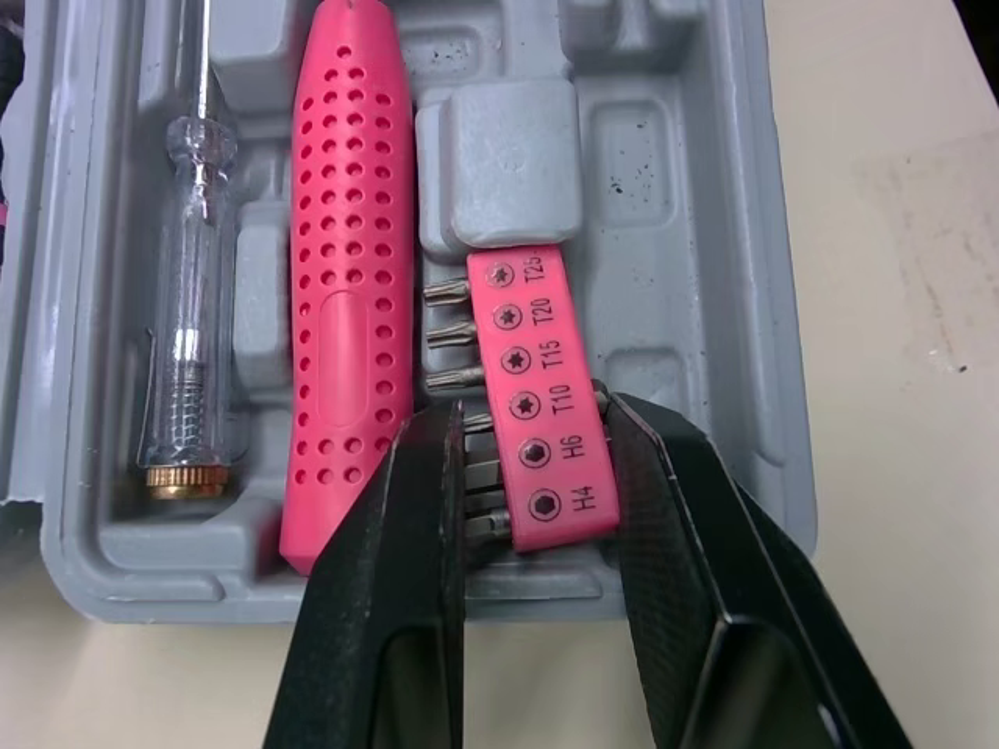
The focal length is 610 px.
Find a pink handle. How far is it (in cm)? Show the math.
Position in the image: (351, 136)
Edges: (293, 285), (411, 289)
Span in pixels = √((411 - 293)² + (289 - 285)²) = 118 px
True span ≈ 2.0 cm
Depth = focal length · true span / span in pixels = 610 · 2.0 / 118 = 10.3 cm
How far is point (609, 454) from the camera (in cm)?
9.2
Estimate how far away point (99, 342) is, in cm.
9.5
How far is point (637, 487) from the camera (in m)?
0.081
